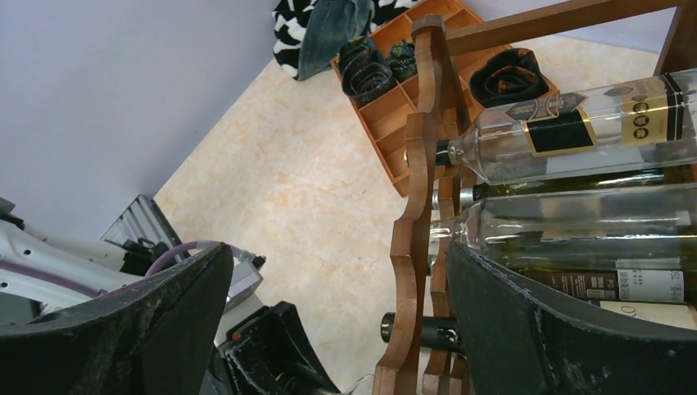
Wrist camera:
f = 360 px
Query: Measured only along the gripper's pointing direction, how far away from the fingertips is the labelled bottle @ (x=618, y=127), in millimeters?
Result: Approximately 147 mm.
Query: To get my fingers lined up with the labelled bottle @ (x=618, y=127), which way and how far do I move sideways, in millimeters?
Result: 222 mm right.
